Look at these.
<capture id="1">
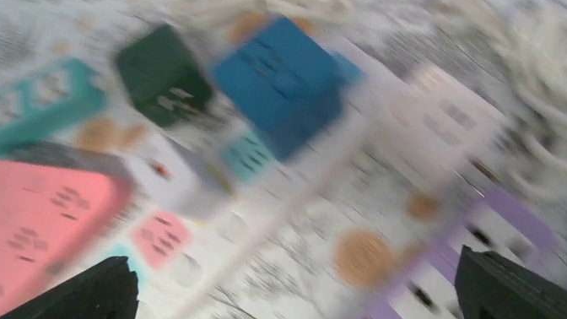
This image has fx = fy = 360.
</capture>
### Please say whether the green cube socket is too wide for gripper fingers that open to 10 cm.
Nope

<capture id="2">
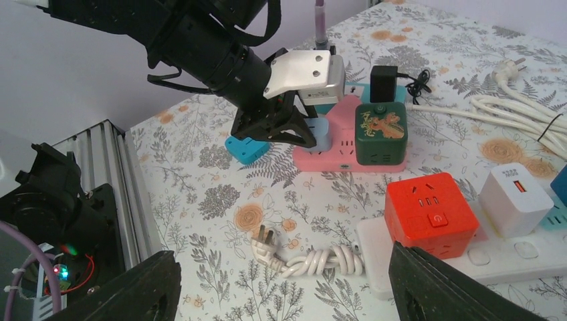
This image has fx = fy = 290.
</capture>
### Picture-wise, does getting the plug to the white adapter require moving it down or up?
down

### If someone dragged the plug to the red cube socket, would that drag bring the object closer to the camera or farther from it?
closer

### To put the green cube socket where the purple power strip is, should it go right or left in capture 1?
right

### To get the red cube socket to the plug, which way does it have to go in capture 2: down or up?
up

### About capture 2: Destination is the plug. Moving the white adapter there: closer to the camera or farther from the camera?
farther

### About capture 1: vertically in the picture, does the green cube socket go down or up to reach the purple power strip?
down

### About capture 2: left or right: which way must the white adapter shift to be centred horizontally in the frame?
left

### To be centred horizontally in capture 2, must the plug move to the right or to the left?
left

